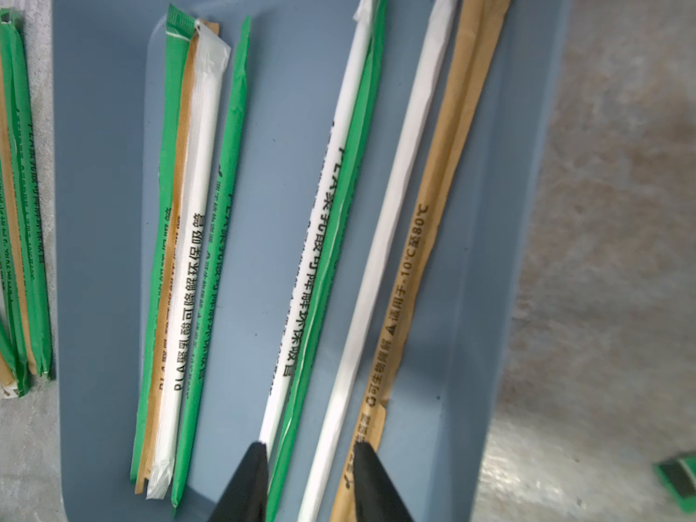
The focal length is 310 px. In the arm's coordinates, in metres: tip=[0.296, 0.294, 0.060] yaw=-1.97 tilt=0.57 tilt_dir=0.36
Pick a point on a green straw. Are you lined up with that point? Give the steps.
Green straw: pixel (359, 127)
Spot straight below the gripper: (357, 407)
Gap right in the picture ≈ 0.002 m
Gap up in the picture ≈ 0.103 m
Picture right, in the arm's axes = (cos(yaw), sin(yaw)) = (cos(-1.97), sin(-1.97)) = (-0.389, -0.921)
Picture up, in the arm's axes = (-sin(yaw), cos(yaw)) = (0.921, -0.389)
Move = gap right · picture right + gap up · picture up = 0.002 · (-0.389, -0.921) + 0.103 · (0.921, -0.389) = (0.094, -0.042) m
Goal = tip + move = (0.296, 0.294) + (0.094, -0.042) = (0.390, 0.252) m
Length of the move = √(0.094² + (-0.042)²) = 0.103 m
Lined up (within 0.02 m)? 0.103 ≥ 0.02, so no
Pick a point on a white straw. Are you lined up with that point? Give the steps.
White straw: pixel (393, 201)
Spot straight below the gripper: (357, 407)
Gap right in the picture ≈ 0.014 m
Gap up in the picture ≈ 0.077 m
Picture right, in the arm's axes = (cos(yaw), sin(yaw)) = (cos(-1.97), sin(-1.97)) = (-0.389, -0.921)
Picture up, in the arm's axes = (-sin(yaw), cos(yaw)) = (0.921, -0.389)
Move = gap right · picture right + gap up · picture up = 0.014 · (-0.389, -0.921) + 0.077 · (0.921, -0.389) = (0.065, -0.043) m
Goal = tip + move = (0.296, 0.294) + (0.065, -0.043) = (0.361, 0.251) m
Length of the move = √(0.065² + (-0.043)²) = 0.078 m
Lined up (within 0.02 m)? 0.078 ≥ 0.02, so no
